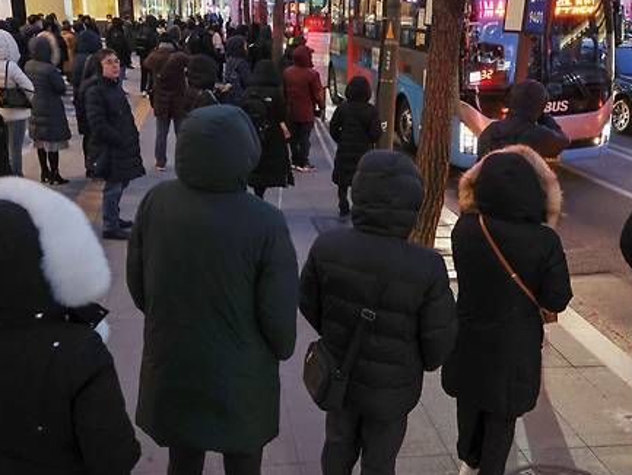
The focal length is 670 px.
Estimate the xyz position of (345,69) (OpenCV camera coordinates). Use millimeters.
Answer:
(773, -4420, 17425)

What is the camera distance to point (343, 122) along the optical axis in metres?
7.21

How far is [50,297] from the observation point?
1.75 meters

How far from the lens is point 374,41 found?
14.7 metres

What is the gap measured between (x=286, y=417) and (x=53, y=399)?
245 cm

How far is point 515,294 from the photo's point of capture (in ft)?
9.54

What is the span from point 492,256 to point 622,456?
1782 millimetres

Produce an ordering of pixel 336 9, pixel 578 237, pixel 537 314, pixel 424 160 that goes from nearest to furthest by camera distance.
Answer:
1. pixel 537 314
2. pixel 424 160
3. pixel 578 237
4. pixel 336 9

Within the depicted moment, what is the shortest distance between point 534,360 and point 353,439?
2.95ft

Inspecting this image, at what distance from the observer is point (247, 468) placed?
2638 millimetres

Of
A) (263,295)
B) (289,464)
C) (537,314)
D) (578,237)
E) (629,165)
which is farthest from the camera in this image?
(629,165)

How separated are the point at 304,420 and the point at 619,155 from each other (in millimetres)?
10452

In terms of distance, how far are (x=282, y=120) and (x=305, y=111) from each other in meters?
2.39

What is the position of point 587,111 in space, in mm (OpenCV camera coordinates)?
(4306, -1990, 10426)

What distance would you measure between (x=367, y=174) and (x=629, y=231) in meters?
1.61

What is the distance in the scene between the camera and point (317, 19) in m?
31.6

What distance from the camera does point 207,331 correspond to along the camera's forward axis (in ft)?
7.90

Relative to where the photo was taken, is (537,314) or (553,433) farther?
(553,433)

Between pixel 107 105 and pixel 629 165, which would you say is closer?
pixel 107 105

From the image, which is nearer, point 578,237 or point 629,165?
point 578,237

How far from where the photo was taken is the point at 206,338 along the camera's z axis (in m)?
2.42

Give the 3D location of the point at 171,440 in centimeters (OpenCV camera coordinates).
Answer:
(-55, 77, 258)

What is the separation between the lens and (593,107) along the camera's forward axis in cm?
1045
